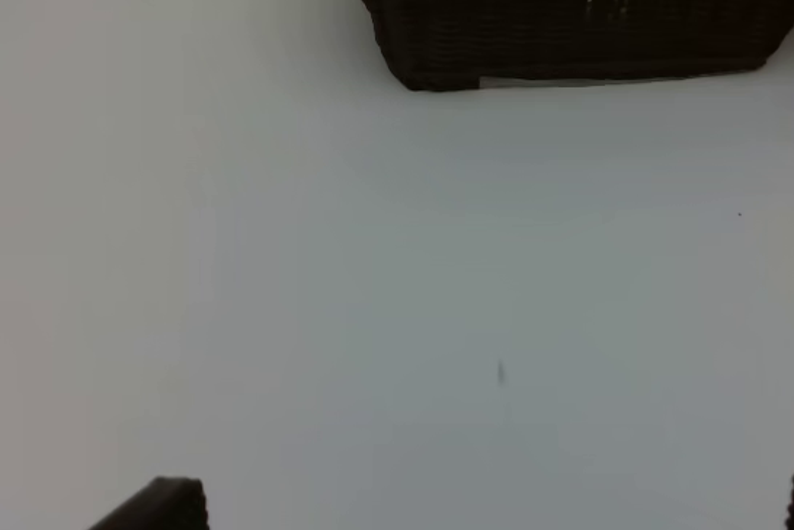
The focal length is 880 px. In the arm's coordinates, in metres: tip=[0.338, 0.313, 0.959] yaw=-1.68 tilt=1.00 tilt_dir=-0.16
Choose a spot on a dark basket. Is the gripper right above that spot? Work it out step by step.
Dark basket: at (583, 31)
Where the gripper would land: below the picture
Error right in the picture ~ 0.080 m
Error up in the picture ~ 0.360 m
Picture right, in the arm's axes = (cos(yaw), sin(yaw)) = (cos(-1.68), sin(-1.68)) = (-0.109, -0.994)
Picture up, in the arm's axes = (-sin(yaw), cos(yaw)) = (0.994, -0.109)
Move = error right * picture right + error up * picture up = 0.080 * (-0.109, -0.994) + 0.360 * (0.994, -0.109) = (0.349, -0.119) m
New position = tip + move = (0.338, 0.313) + (0.349, -0.119) = (0.687, 0.194) m
Distance to move = sqrt(0.349**2 + (-0.119)**2) = 0.369 m
Lined up (within 0.02 m)? 0.369 >= 0.02, so no
